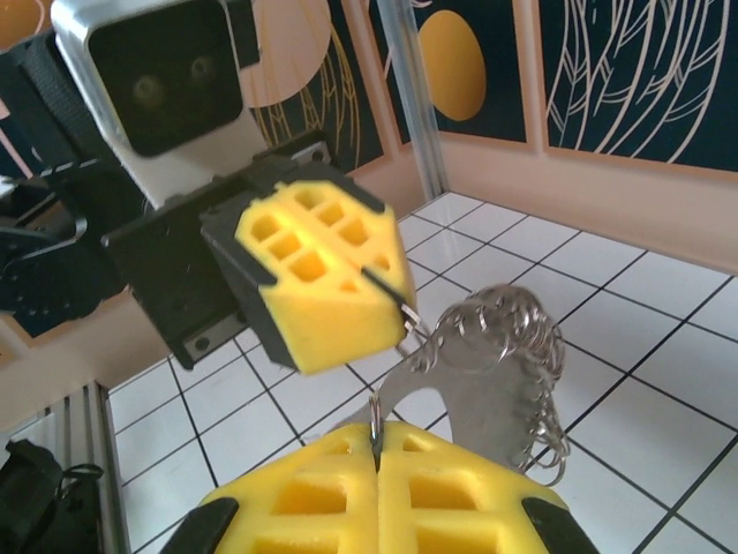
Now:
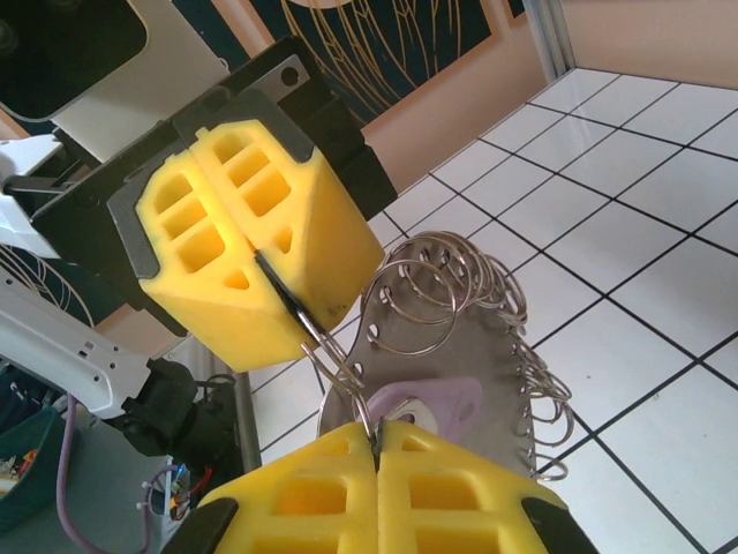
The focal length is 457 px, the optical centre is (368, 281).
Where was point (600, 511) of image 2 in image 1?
out of view
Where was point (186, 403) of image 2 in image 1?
[47, 496]
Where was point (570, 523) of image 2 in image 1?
on the gripper
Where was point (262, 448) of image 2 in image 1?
[134, 550]
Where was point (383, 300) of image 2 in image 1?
moved
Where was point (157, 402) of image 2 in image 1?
[9, 496]
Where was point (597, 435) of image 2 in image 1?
hidden
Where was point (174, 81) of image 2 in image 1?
[224, 153]
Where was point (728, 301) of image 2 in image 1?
[579, 386]
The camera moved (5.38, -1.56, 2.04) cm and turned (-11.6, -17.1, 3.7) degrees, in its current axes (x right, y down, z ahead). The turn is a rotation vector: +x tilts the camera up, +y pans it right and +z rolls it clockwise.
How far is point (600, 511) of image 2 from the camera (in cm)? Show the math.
In image 1: out of view, so can't triangulate
Depth: about 31.9 cm
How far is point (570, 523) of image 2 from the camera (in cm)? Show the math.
In image 1: it moves with the camera, so can't triangulate
Depth: about 5.7 cm
